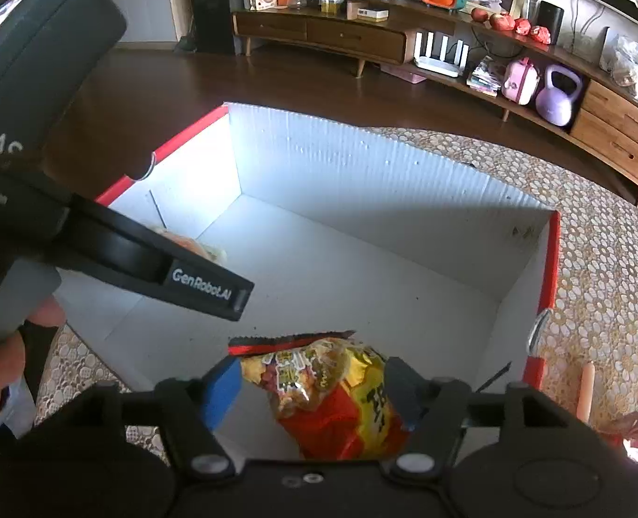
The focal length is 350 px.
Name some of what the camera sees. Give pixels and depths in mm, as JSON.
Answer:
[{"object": "long wooden sideboard", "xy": [416, 42], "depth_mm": 1411}, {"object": "table", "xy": [603, 267], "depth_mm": 295}]

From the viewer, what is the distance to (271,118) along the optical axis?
0.266m

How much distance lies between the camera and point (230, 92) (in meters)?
1.659

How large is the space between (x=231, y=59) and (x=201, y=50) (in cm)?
41.3

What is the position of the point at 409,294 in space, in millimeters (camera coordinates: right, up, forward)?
(73, -28, 273)

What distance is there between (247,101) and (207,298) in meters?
1.678

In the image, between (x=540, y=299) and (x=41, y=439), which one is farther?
(x=540, y=299)

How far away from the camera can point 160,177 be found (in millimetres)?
242

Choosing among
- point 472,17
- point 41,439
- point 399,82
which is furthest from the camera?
point 399,82

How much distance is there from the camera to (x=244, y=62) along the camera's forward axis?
1946 mm

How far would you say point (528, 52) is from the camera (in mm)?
1130

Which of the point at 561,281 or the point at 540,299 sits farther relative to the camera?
the point at 561,281

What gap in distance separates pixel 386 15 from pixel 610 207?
5.049ft

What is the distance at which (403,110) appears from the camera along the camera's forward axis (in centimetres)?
148.0

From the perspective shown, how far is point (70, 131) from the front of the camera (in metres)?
1.615

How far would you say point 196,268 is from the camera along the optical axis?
4.52 inches

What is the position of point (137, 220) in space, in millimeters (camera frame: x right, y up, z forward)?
(-136, 31, 237)

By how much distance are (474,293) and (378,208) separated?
10.6 centimetres
